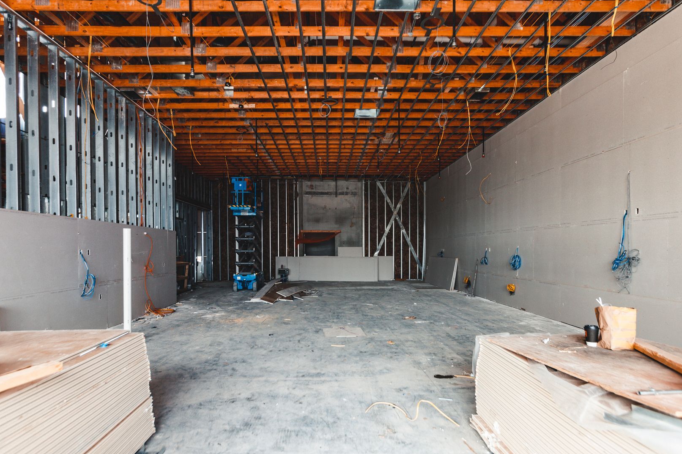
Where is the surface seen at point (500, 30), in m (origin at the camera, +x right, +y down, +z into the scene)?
(1.98, -2.46, 4.37)

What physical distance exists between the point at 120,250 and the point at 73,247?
1028mm

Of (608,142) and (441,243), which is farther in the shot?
(441,243)

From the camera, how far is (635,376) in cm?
161

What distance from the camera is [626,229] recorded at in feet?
14.5

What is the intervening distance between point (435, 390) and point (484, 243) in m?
6.19

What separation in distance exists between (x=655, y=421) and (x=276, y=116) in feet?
22.7

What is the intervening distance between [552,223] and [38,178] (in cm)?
743

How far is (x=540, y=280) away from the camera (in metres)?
6.22

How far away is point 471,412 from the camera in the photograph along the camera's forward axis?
2671 millimetres

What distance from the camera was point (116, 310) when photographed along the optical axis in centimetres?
538

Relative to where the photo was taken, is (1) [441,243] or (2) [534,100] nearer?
(2) [534,100]

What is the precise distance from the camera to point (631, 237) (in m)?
4.36

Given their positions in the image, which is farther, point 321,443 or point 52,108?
point 52,108

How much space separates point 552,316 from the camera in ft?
19.2

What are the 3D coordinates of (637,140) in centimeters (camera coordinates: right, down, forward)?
(354, -104, 426)

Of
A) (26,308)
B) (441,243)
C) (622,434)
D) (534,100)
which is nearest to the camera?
(622,434)

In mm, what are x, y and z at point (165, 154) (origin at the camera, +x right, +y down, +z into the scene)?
(-3828, -1584, 7489)

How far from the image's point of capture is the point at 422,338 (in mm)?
4716

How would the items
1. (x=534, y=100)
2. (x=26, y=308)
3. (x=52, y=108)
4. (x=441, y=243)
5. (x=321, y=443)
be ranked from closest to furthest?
(x=321, y=443) < (x=26, y=308) < (x=52, y=108) < (x=534, y=100) < (x=441, y=243)

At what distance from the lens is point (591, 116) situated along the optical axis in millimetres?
5027

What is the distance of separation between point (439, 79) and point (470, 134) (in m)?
3.09

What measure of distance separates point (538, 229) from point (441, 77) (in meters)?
3.16
